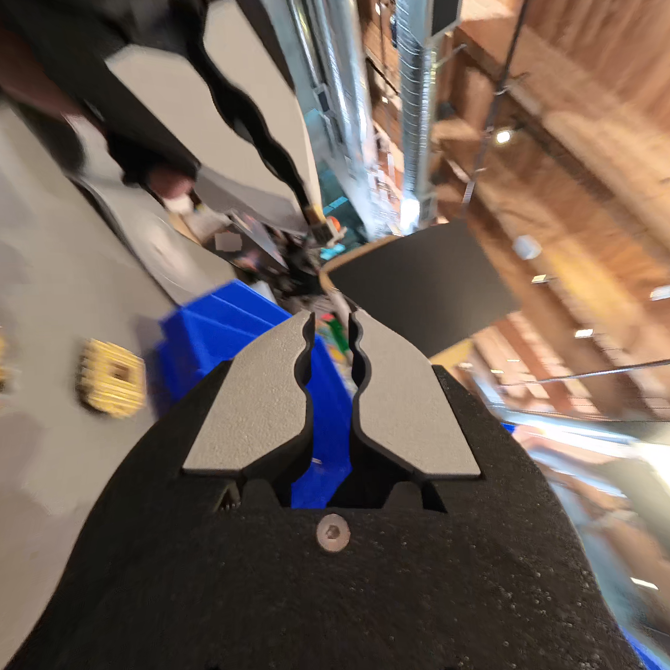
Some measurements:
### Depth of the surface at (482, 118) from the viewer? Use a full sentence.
From the lens, the surface at (482, 118) is about 342 cm away.

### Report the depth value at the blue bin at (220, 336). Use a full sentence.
From the viewpoint of this photo, the blue bin at (220, 336) is 32 cm away.

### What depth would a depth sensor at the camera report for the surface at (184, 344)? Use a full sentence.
The depth of the surface at (184, 344) is 25 cm.

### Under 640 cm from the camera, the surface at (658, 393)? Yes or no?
yes

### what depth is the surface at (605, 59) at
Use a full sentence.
From where the picture was taken, the surface at (605, 59) is about 206 cm away.

